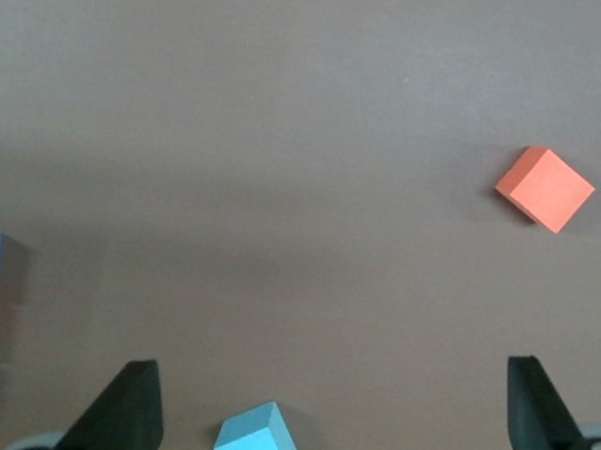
1. For someone looking through this camera's viewfinder, is the orange block at pixel (542, 185) on their right or left?
right
2. To find the orange block at pixel (542, 185) in a copy of this photo rotated 180 degrees, should you look on the left or right?
left
